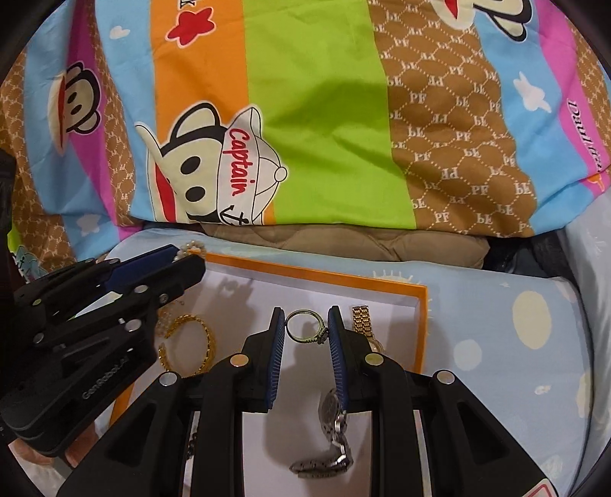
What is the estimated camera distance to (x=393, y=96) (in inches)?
7.25

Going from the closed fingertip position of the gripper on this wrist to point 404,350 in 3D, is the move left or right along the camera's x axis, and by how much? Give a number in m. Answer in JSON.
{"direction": "right", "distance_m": 0.066}

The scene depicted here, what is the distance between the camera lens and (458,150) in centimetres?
17.8

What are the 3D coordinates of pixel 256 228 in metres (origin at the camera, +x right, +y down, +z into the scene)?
(-0.062, -0.035, 0.288)

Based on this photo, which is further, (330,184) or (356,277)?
(330,184)

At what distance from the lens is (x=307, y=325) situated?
0.172 m

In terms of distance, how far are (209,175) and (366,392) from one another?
0.276 meters

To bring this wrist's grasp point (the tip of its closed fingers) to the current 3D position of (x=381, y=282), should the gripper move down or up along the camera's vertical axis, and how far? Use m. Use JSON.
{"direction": "up", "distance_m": 0.020}

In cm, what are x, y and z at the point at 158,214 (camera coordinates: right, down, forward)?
(-22.8, -6.5, 30.8)

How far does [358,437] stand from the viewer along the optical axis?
0.387ft

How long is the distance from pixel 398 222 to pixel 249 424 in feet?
0.755

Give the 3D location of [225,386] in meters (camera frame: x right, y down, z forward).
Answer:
(-0.026, 0.041, 0.064)

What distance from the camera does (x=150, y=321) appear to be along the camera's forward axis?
83mm

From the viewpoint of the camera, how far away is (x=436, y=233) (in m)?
0.230

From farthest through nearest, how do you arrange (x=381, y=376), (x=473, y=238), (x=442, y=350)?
(x=473, y=238)
(x=442, y=350)
(x=381, y=376)

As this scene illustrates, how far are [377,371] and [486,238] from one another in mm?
252

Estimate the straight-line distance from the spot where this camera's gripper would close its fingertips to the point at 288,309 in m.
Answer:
0.055

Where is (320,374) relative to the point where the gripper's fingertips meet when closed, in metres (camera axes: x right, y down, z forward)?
(0.008, 0.044, 0.020)

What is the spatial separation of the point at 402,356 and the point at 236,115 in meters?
0.288

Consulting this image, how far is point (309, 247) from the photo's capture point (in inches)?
10.64

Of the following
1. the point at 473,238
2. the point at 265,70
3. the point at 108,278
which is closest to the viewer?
the point at 108,278

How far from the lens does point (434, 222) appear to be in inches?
8.73

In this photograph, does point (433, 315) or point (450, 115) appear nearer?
point (433, 315)

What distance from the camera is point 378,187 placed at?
238 millimetres

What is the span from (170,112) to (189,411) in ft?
1.032

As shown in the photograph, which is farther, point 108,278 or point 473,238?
point 473,238

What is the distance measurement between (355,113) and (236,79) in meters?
0.142
